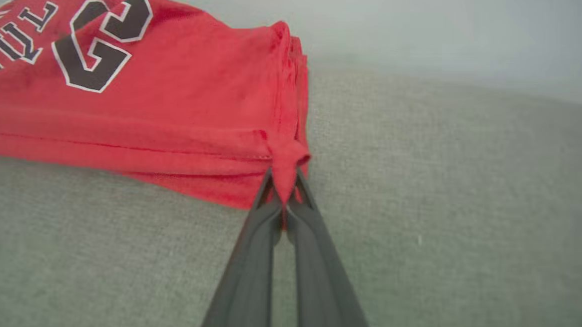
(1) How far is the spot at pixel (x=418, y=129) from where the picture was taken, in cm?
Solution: It's 18.7 cm away.
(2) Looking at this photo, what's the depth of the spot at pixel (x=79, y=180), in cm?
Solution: It's 14.0 cm away.
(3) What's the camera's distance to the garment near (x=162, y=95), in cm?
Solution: Its depth is about 17.4 cm.
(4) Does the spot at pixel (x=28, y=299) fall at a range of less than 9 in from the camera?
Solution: Yes
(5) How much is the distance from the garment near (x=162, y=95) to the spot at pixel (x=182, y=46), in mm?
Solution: approx 53 mm
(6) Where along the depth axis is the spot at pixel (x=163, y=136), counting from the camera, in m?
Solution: The camera is 0.151 m from the spot at pixel (x=163, y=136).
